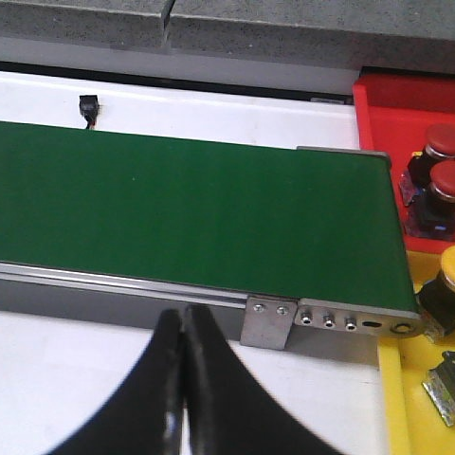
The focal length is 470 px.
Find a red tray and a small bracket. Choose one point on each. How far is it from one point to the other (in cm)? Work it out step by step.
Red tray: at (396, 106), depth ~ 54.2 cm
Small bracket: at (267, 317), depth ~ 32.3 cm
Offset across the image ~ 27.2 cm
Depth offset = 54.2 - 32.3 = 21.9 cm
Distance = sqrt(offset across the image**2 + depth offset**2) = sqrt(27.2**2 + 21.9**2) = 34.9 cm
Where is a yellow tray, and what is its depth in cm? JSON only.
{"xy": [417, 428], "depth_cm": 31.9}
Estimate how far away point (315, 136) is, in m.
0.518
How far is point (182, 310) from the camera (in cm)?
33.4
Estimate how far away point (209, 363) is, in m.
0.085
